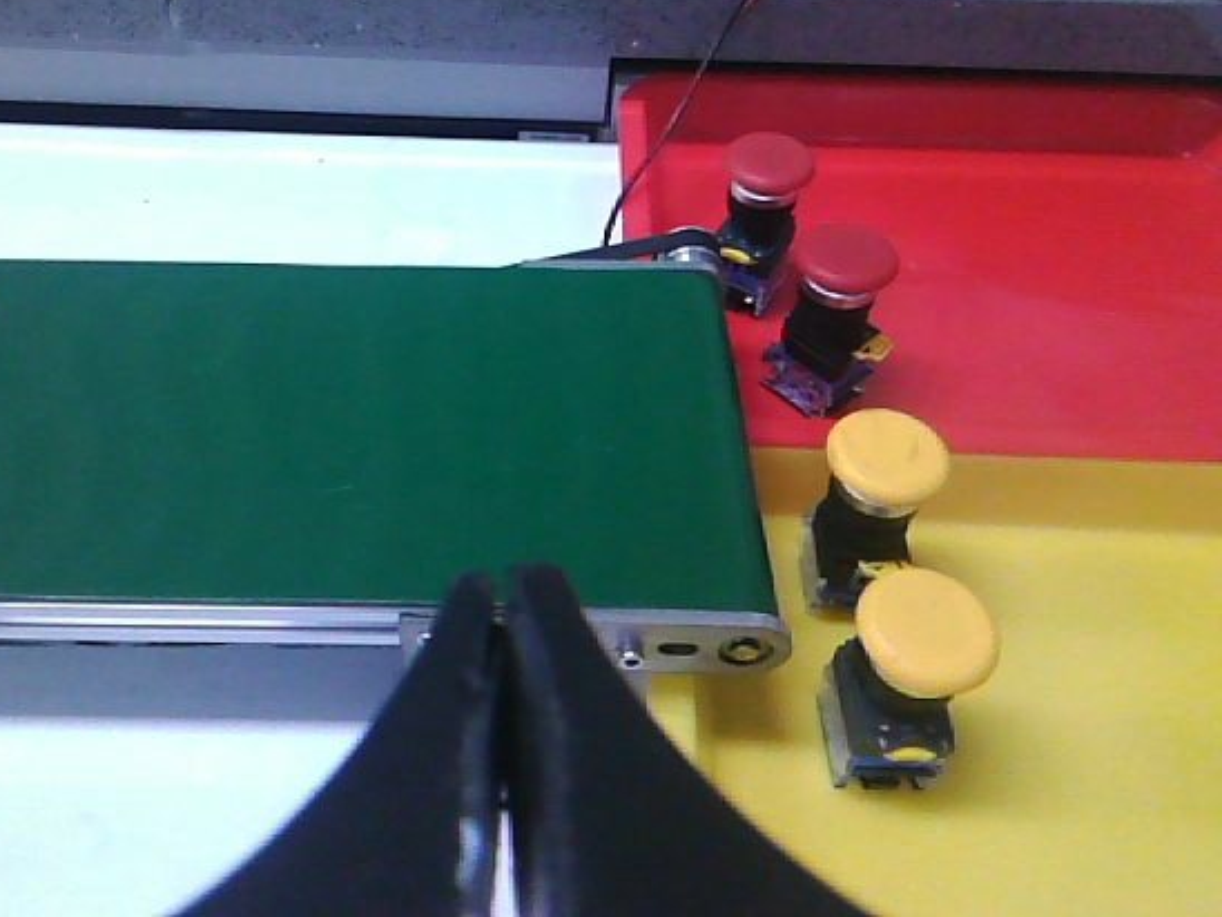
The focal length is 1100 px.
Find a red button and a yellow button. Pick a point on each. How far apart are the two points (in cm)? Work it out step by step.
Red button: at (848, 259), depth ≈ 41.0 cm
Yellow button: at (926, 632), depth ≈ 30.3 cm
Difference in the image plane ≈ 11.2 cm
Depth difference = 41.0 - 30.3 = 10.7 cm
Distance = sqrt(difference in the image plane^2 + depth difference^2) = sqrt(11.2^2 + 10.7^2) = 15.5 cm
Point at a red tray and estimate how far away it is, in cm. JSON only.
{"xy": [1051, 208], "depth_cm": 55.4}
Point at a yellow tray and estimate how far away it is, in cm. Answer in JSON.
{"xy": [1075, 804], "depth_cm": 34.6}
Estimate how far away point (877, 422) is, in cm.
35.7
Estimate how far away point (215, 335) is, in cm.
39.5
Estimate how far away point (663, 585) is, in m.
0.323
